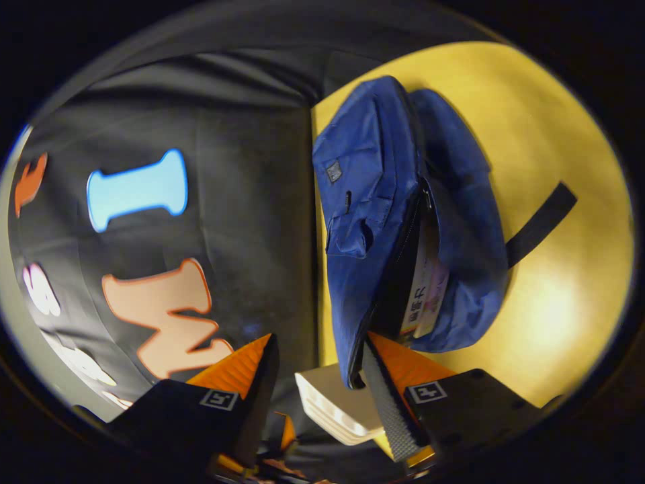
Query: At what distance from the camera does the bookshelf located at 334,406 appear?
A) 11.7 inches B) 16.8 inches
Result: A
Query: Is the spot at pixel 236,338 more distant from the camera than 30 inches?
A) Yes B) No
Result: B
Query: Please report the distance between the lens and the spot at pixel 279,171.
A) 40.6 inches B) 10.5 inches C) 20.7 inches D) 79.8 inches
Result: C
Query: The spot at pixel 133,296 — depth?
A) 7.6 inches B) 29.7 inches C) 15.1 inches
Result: C
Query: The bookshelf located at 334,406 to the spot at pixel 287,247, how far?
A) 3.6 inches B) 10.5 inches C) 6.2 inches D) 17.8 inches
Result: D
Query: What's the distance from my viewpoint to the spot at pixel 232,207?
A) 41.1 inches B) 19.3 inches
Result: B
